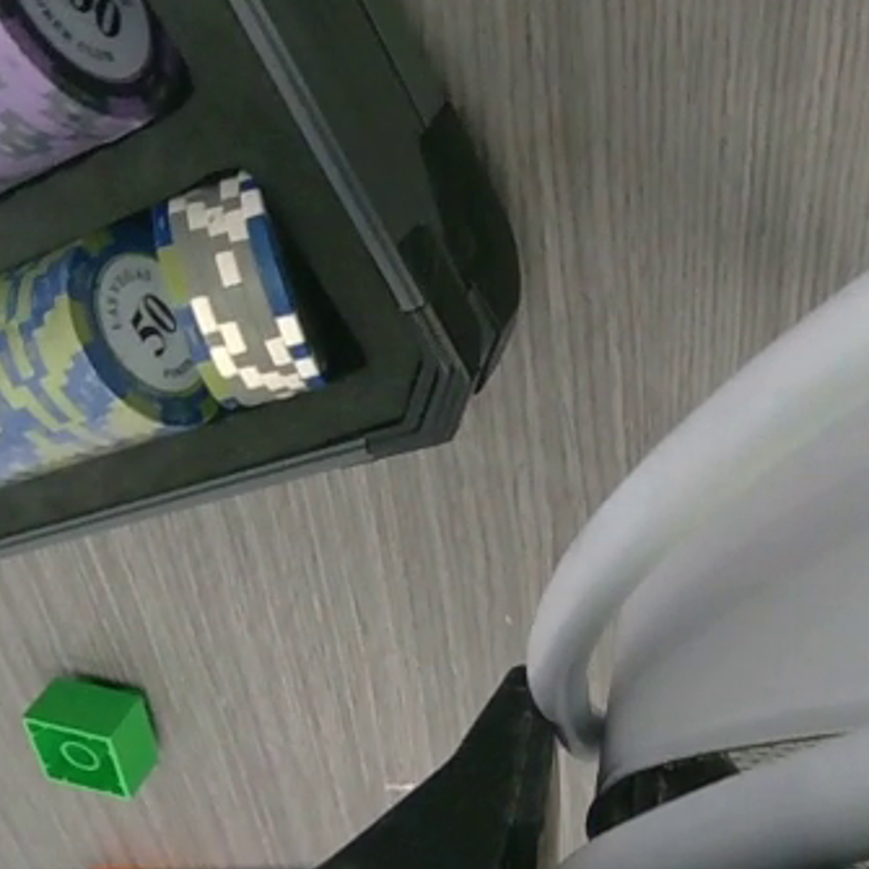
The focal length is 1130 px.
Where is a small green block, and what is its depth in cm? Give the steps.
Location: (92, 730)
Endpoints: (25, 723), (158, 748)
Span in pixels = sqrt((158 - 25)**2 + (748 - 723)**2) = 135 px
True span ~ 4.1 cm
Depth = focal length * true span / span in pixels = 1130 * 4.1 / 135 = 34.3 cm
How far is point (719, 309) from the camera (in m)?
0.234
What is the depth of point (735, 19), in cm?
19.8
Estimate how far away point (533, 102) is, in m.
0.216
